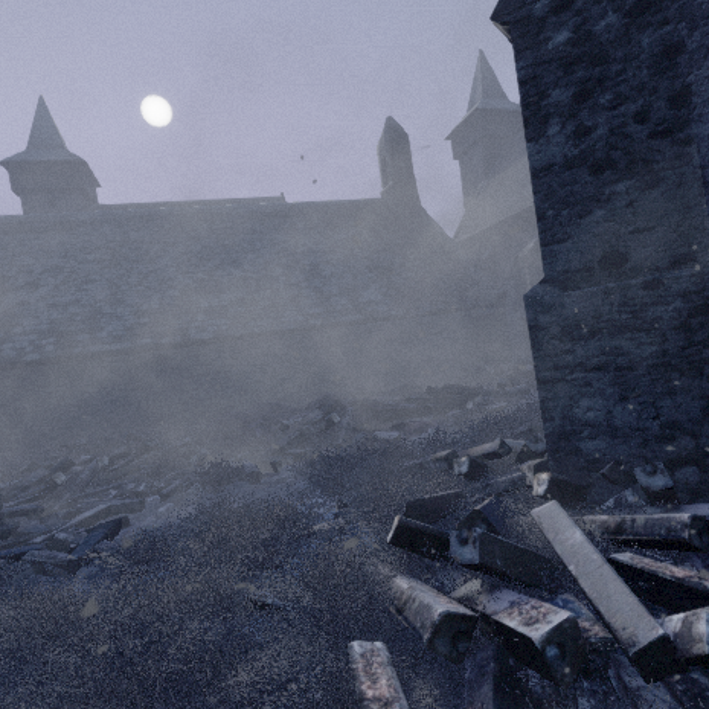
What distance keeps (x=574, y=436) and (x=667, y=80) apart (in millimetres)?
2959

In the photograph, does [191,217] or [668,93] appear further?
[191,217]

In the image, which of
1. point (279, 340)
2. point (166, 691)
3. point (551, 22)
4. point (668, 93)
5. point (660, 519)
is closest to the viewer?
point (166, 691)

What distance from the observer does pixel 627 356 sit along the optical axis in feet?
12.8

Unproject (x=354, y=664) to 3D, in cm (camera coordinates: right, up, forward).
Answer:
(1, -157, 248)

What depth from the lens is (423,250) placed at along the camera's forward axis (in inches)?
846

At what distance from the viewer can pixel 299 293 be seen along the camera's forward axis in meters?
18.5

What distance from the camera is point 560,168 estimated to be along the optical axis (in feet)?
13.5

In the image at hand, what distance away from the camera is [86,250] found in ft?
64.7

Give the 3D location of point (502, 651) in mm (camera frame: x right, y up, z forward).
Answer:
(774, -1544, 2465)

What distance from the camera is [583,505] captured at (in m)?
4.23

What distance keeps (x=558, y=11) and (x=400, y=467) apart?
489 centimetres

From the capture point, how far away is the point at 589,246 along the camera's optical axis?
403cm

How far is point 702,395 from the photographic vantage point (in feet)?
11.9

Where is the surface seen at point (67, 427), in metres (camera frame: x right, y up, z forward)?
(-8.60, -2.22, 15.53)

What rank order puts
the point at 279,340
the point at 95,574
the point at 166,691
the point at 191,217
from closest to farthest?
1. the point at 166,691
2. the point at 95,574
3. the point at 279,340
4. the point at 191,217

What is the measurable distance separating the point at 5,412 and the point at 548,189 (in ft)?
54.0

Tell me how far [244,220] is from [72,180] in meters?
16.0

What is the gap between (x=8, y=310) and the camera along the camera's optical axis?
1674 cm

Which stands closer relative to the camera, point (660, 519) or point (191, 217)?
point (660, 519)

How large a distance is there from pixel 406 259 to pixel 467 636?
1927 cm

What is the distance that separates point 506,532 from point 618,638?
4.47 ft

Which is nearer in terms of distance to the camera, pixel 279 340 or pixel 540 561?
pixel 540 561
